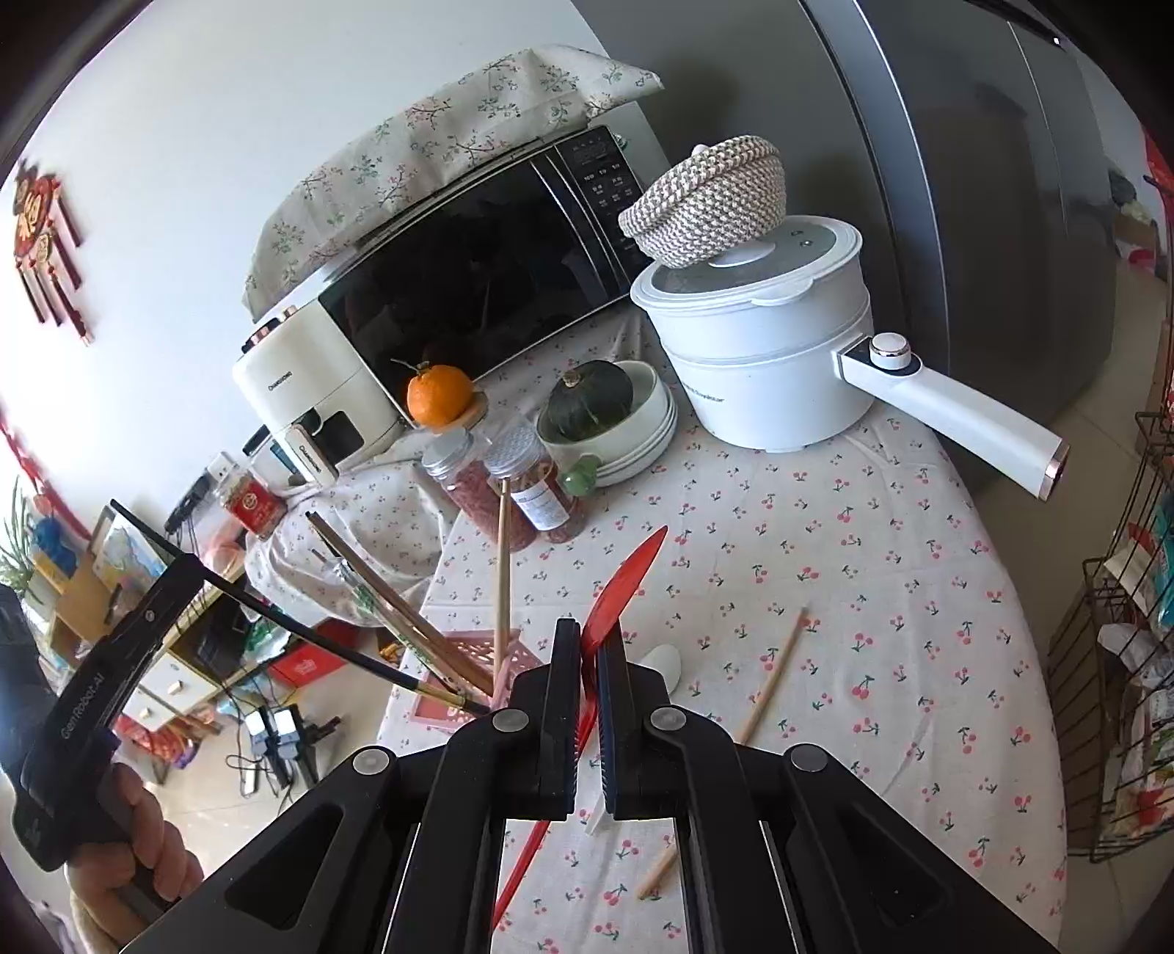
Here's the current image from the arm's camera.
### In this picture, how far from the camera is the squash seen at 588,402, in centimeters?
Relative to the camera, the squash seen at 588,402 sits at a depth of 46.5cm.

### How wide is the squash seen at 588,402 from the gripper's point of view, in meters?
The width of the squash seen at 588,402 is 0.100m.

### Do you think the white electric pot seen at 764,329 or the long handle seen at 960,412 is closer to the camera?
When the white electric pot seen at 764,329 and the long handle seen at 960,412 are compared by distance to the camera, the closer is the long handle.

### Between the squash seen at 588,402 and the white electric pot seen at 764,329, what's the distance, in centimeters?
The direct distance between the squash seen at 588,402 and the white electric pot seen at 764,329 works out to 20.5cm.

